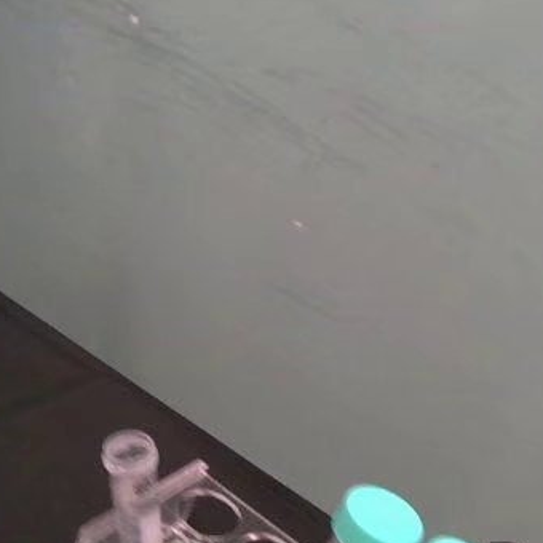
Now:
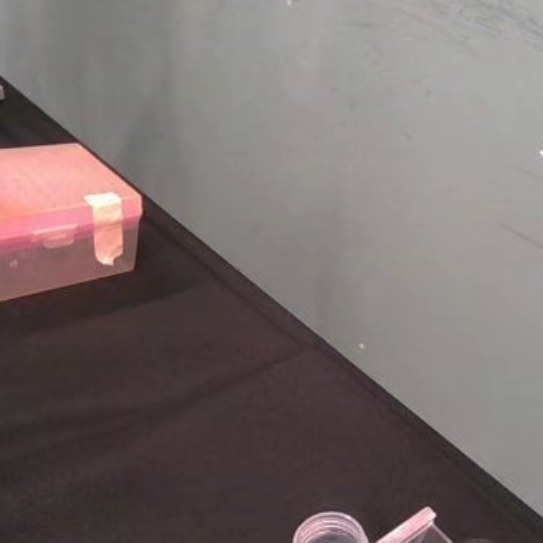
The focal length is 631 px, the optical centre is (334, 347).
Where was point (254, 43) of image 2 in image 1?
[35, 113]
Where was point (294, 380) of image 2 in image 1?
[88, 401]
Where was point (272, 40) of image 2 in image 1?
[53, 111]
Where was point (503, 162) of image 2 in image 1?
[266, 229]
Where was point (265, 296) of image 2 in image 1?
[58, 333]
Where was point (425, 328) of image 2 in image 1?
[206, 375]
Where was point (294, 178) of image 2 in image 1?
[76, 239]
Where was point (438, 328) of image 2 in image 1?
[217, 374]
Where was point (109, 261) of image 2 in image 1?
out of view
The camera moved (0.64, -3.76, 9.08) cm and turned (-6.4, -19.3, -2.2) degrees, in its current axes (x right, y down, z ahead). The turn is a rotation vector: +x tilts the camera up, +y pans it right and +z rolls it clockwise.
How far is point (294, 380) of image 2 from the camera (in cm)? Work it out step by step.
In image 1: (88, 401)
Lens distortion: small
With the camera's turn undone = (88, 401) rotated by (6.4, 19.3, 2.2) degrees = (312, 324)
Disparity in y = 324 - 380 = -56 px
Pixels from centre = 324 - 347 = -23 px
Depth = (focal length * move down - pixels from centre * move ahead) / disparity = (631 * (-3.76) - (-23) * 9.08) / (-56) = (-2372.56 - (-208.84)) / (-56) = -2163.72 / (-56) = 38.6 cm
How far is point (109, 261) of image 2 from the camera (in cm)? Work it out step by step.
In image 1: out of view, so can't triangulate
Depth by eye ~ 39.9 cm
